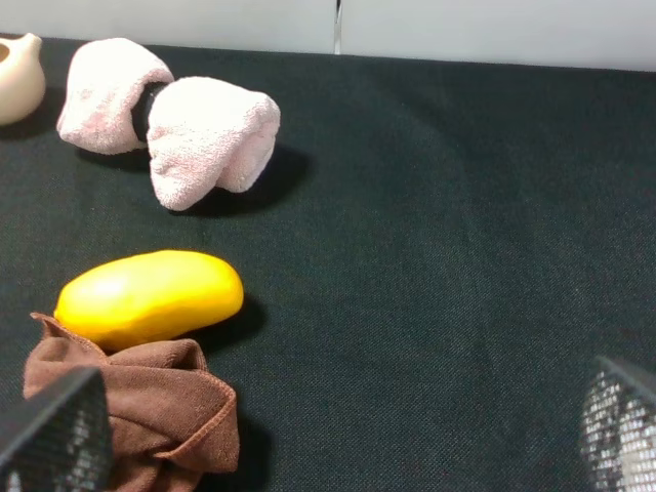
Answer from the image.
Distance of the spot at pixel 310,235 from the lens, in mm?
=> 505
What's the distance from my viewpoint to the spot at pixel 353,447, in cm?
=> 38.8
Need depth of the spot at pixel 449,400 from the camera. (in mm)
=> 411
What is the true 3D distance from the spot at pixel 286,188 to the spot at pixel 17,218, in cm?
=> 22.1
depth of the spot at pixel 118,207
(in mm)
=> 519
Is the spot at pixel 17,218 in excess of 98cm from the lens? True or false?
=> false
